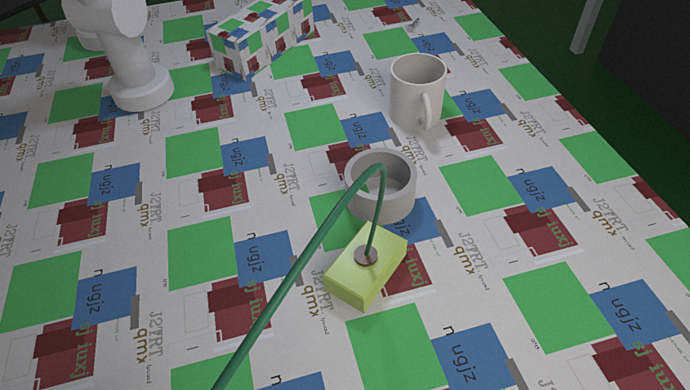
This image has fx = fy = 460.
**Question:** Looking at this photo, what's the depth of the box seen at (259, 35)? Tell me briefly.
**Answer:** Estimated at 31.0 in.

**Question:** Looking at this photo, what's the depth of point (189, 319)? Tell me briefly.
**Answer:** Estimated at 20.4 in.

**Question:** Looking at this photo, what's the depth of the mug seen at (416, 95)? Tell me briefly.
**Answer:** Estimated at 26.0 in.

